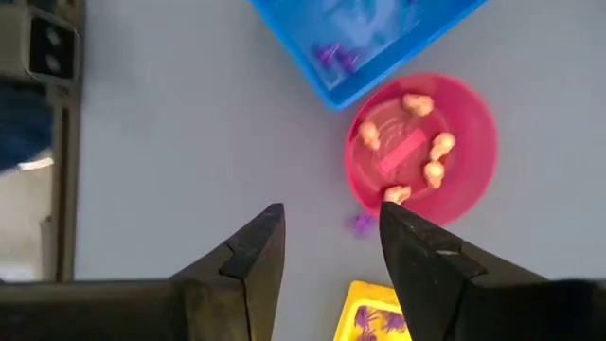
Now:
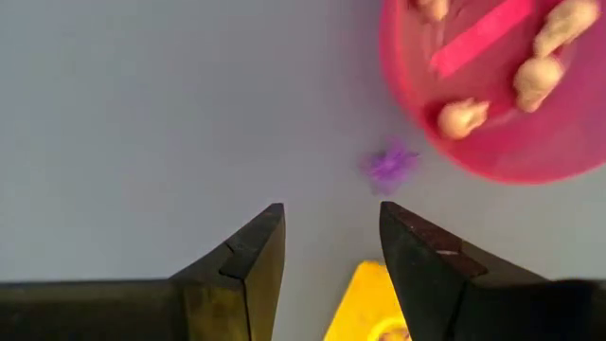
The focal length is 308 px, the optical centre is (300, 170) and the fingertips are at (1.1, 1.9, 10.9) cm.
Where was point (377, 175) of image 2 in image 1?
[355, 228]
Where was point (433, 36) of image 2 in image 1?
[374, 155]
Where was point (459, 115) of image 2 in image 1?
[393, 194]
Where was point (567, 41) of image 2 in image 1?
[444, 154]
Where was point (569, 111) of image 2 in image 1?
[455, 188]
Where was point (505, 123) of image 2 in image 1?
[423, 195]
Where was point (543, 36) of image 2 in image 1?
[432, 151]
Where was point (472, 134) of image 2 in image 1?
[404, 203]
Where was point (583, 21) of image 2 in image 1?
[447, 145]
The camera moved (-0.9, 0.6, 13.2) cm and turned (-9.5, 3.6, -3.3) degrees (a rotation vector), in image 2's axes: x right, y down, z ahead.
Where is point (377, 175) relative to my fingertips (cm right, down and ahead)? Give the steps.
Same point in image 1: (355, 228)
Lens distortion: small
Corrected for the turn = (355, 228) rotated by (9.5, -3.6, 3.3) degrees = (333, 178)
Shift in x = 333 - 377 = -44 px
Pixels from centre = 333 - 300 = 33 px
Depth = (focal length · move right - pixels from centre · move ahead) / shift = (308 · (-0.9) - 33 · 13.2) / (-44) = (-277.2 - 435.6) / (-44) = -712.8 / (-44) = 16.2 cm
Right of the camera = (x - centre x) · depth / focal length = (377 - 300) · 16.2 / 308 = 4.0 cm
Down from the camera = (y - centre y) · depth / focal length = (175 - 170) · 16.2 / 308 = 0.3 cm
Offset = (right, down, depth) - fingertips = (4.0, 0.3, 16.2) - (1.1, 1.9, 10.9) = (2.9, -1.6, 5.3) cm
Would closing now pinch that exact spot? no
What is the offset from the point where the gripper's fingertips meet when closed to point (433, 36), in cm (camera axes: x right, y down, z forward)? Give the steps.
Same point in image 1: (374, 155)
Lens distortion: small
Corrected for the turn = (374, 155) rotated by (9.5, -3.6, 3.3) degrees = (357, 107)
Shift in x = 357 - 433 = -76 px
Pixels from centre = 357 - 300 = 57 px
Depth = (focal length · move right - pixels from centre · move ahead) / shift = (308 · (-0.9) - 57 · 13.2) / (-76) = (-277.2 - 752.4) / (-76) = -1029.6 / (-76) = 13.5 cm
Right of the camera = (x - centre x) · depth / focal length = (433 - 300) · 13.5 / 308 = 5.8 cm
Down from the camera = (y - centre y) · depth / focal length = (36 - 170) · 13.5 / 308 = -5.9 cm
Offset = (right, down, depth) - fingertips = (5.8, -5.9, 13.5) - (1.1, 1.9, 10.9) = (4.7, -7.8, 2.6) cm
Would closing now pinch that exact spot? no
